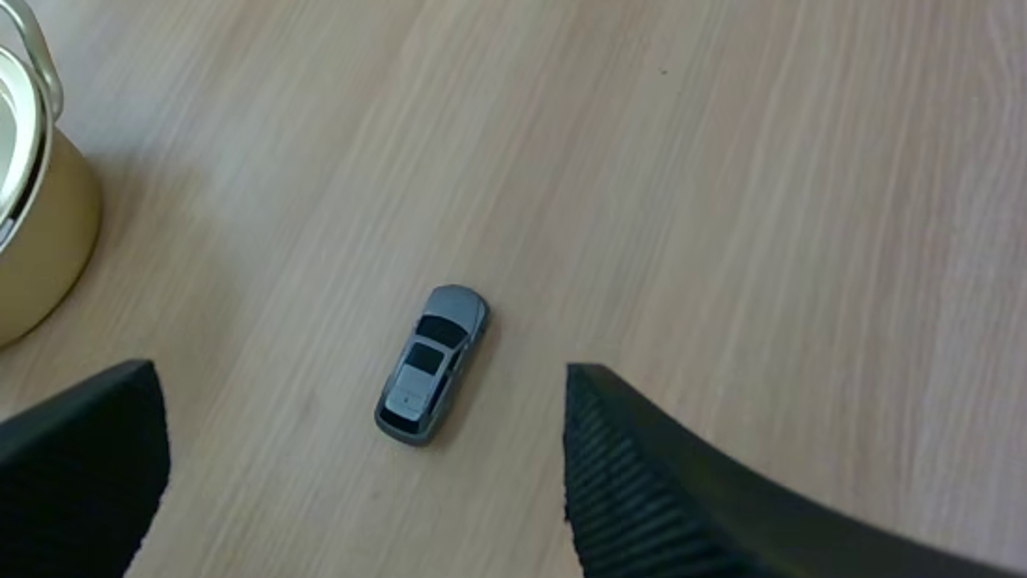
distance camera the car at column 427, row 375 28.6 cm.
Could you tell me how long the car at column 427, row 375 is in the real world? 6.6 cm.
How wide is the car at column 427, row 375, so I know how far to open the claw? 2.6 cm.
